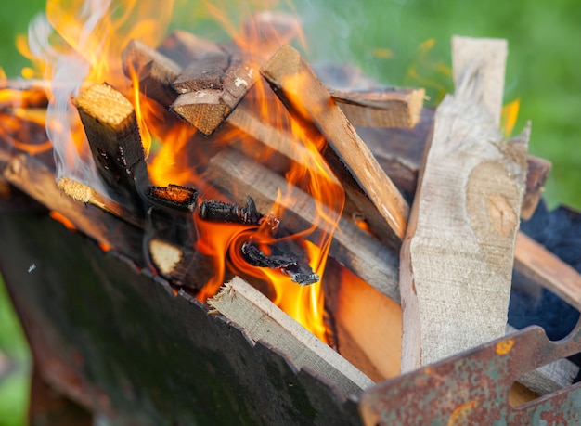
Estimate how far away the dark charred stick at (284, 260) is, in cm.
143.6
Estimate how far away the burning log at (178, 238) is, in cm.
148.5
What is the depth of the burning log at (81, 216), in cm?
153.8
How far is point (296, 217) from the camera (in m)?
1.471
